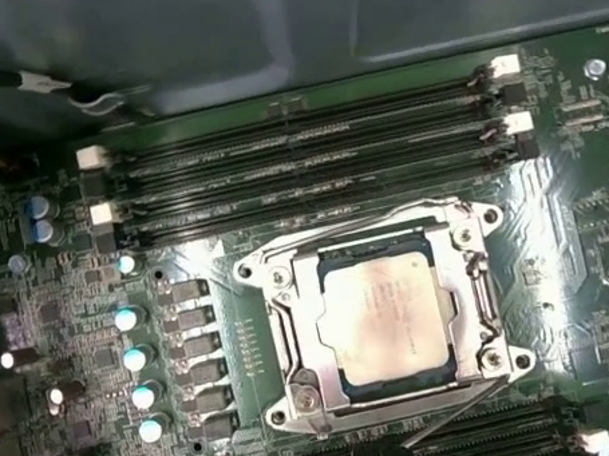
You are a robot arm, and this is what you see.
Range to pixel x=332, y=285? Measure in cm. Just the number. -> 19.1
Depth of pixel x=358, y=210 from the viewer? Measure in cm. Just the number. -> 19.8
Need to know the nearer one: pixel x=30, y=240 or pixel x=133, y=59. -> pixel x=133, y=59
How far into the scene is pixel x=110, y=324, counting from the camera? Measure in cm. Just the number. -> 20.2
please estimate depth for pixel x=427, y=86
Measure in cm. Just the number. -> 19.9
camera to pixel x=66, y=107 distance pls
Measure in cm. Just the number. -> 18.5
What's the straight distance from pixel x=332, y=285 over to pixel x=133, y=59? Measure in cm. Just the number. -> 9.7
